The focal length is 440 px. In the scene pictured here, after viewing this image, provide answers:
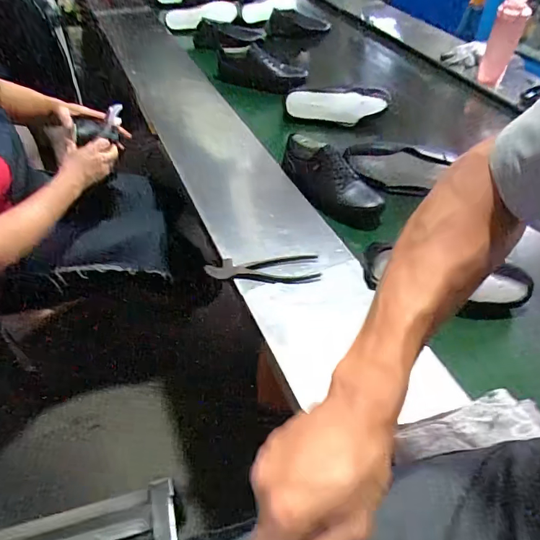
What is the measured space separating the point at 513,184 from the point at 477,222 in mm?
38

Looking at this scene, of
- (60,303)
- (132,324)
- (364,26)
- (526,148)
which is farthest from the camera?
(364,26)

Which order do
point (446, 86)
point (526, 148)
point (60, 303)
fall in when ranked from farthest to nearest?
point (446, 86)
point (60, 303)
point (526, 148)

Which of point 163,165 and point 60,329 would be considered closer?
point 60,329

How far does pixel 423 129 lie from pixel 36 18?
1.432 m

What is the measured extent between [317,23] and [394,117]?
70.7 centimetres

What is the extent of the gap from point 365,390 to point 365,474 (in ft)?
0.175

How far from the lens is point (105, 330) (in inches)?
46.60

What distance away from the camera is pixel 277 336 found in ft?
2.464

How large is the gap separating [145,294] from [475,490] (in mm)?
934

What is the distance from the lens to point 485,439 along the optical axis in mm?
513

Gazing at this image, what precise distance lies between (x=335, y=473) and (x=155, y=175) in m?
1.109

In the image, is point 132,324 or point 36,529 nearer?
point 36,529

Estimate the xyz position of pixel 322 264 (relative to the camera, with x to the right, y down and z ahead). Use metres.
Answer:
(0.094, -0.009, 0.791)

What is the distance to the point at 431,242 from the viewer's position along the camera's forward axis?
0.342 meters

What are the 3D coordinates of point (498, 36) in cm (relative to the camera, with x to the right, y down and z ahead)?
(71.2, -72.7, 137.8)

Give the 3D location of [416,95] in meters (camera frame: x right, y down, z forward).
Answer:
(0.440, -0.526, 1.327)

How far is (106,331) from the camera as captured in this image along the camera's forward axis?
3.901 ft

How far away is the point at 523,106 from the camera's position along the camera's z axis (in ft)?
4.406

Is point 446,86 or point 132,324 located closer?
point 132,324

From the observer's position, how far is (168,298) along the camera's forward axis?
1.176 m

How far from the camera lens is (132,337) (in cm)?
122.5

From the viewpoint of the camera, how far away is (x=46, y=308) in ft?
3.547
